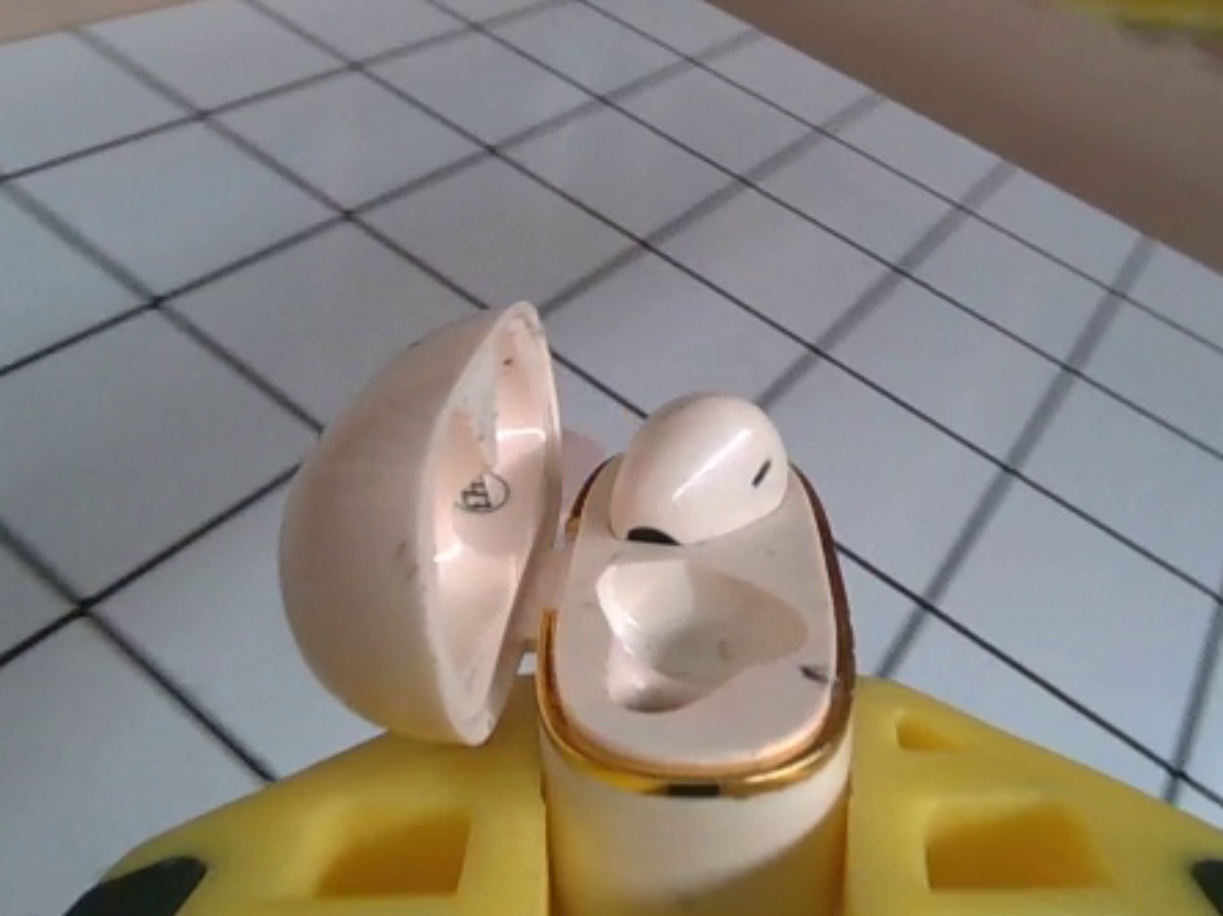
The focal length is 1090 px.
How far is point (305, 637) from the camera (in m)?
0.070
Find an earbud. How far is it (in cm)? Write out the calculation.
Position in the image: (706, 467)
Edges: (621, 470), (788, 470)
Apparent size = 788 - 621 = 167 px
Actual size: about 1.5 cm
Depth = focal length * actual size / apparent size = 1090 * 1.5 / 167 = 9.8 cm
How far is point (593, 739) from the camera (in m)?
0.068
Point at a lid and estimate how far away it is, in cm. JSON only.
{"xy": [426, 505], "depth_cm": 6.8}
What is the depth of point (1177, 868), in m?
0.063
